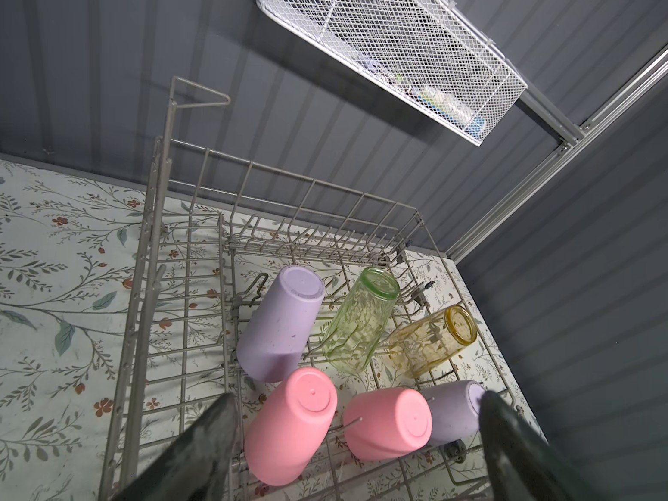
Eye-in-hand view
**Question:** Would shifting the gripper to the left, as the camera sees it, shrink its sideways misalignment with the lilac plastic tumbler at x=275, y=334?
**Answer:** Yes.

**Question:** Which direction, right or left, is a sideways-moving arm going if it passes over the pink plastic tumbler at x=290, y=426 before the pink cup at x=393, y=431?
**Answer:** Right.

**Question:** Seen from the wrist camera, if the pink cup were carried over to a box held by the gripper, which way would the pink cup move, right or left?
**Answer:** Left.

